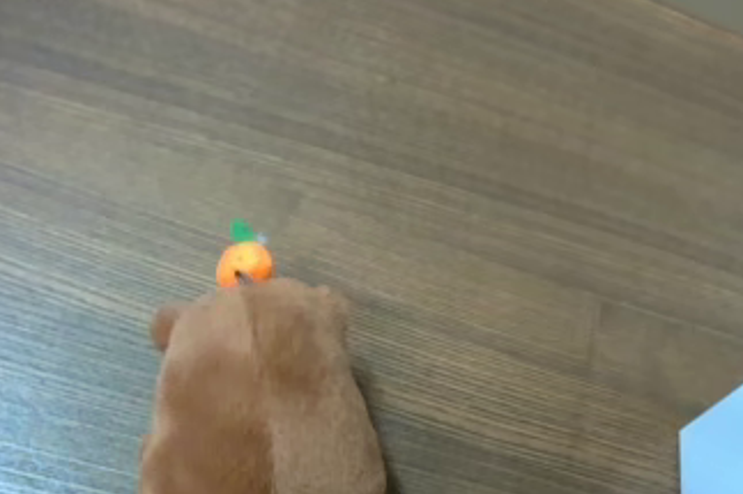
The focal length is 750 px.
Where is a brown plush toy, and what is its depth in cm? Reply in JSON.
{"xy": [256, 437], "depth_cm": 21.9}
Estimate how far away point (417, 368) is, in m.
0.34
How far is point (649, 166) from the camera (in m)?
0.45
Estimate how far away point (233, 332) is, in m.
0.23
